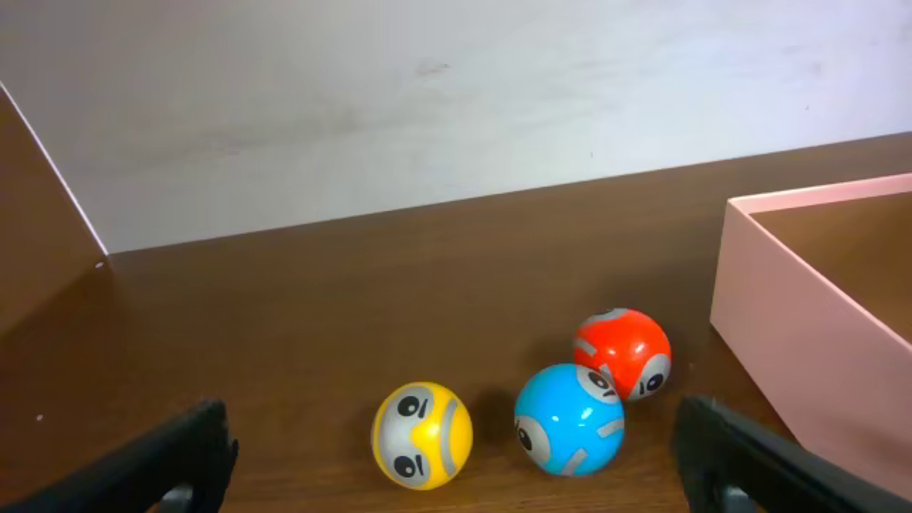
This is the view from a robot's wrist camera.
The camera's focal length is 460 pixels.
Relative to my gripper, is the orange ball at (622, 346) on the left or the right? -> right
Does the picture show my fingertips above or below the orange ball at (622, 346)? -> below
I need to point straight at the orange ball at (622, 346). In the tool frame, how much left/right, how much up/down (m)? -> 0.097 metres right / 0.095 metres down
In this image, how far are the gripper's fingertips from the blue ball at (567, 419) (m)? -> about 0.156 metres
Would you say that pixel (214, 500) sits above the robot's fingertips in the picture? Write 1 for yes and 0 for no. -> 0
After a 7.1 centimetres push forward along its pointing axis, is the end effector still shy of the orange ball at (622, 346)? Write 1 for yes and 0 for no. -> 1
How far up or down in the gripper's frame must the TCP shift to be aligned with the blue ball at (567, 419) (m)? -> 0.104 metres down
